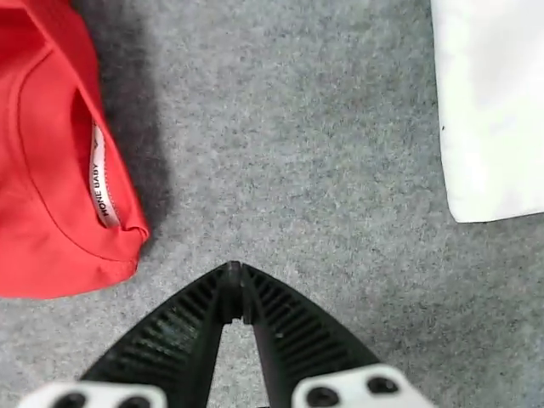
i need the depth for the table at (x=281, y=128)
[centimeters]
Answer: 19.7
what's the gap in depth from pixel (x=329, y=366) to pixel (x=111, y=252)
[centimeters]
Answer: 10.8
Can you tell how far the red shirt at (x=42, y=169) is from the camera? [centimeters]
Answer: 17.4
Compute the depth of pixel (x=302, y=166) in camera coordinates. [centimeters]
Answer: 20.1
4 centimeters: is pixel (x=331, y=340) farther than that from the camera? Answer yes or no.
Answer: yes
